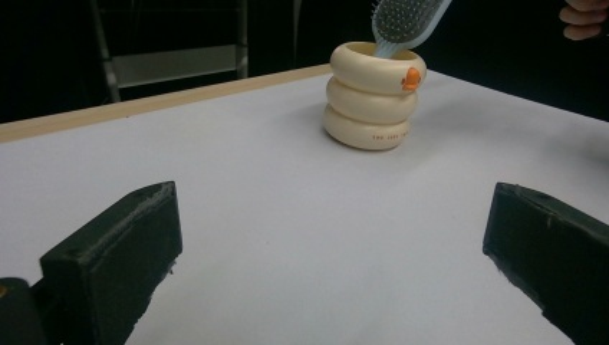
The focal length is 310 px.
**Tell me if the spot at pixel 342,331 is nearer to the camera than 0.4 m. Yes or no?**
Yes.

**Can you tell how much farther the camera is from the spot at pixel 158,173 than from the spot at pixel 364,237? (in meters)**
Roughly 0.039 m.

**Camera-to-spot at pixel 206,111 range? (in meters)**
Roughly 0.396 m.

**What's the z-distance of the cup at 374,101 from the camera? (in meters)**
Roughly 0.315 m.

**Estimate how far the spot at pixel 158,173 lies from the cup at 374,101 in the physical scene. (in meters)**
Roughly 0.218 m.

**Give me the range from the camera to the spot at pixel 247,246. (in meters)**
Roughly 0.222 m.

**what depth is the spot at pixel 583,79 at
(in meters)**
Roughly 0.591 m.

